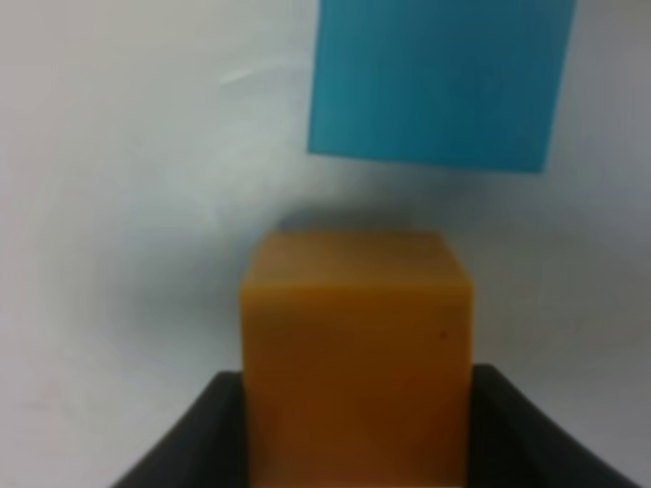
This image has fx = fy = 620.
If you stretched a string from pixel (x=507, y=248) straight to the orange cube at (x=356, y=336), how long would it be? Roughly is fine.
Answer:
The 3D distance between pixel (x=507, y=248) and the orange cube at (x=356, y=336) comes to 2 inches.
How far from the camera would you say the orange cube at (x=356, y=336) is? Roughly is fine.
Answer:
The image puts the orange cube at (x=356, y=336) at a depth of 4 inches.
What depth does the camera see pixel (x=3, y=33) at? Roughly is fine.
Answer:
Seen from the camera, pixel (x=3, y=33) lies at a depth of 6 inches.
